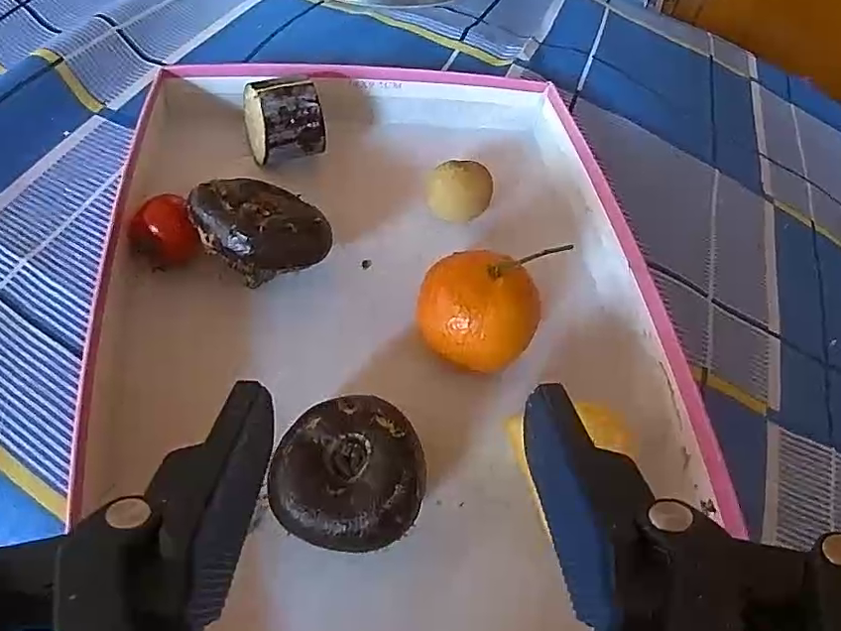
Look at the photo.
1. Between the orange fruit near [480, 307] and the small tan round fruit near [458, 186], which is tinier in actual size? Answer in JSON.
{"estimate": "small tan round fruit"}
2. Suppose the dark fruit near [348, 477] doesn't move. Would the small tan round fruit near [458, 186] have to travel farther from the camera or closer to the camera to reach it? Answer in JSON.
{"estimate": "closer"}
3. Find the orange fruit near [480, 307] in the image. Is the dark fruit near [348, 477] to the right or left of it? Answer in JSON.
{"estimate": "left"}
